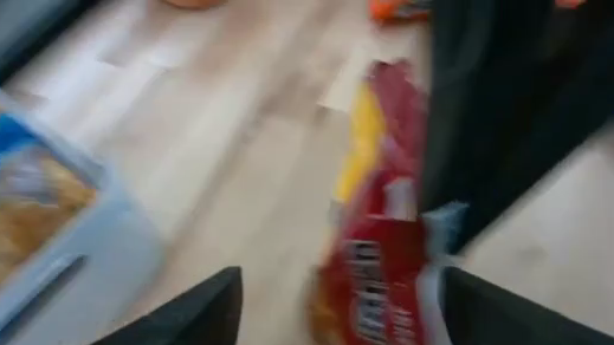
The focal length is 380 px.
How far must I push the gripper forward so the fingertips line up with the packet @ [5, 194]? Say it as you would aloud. ninety-three millimetres
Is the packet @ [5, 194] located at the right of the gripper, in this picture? no
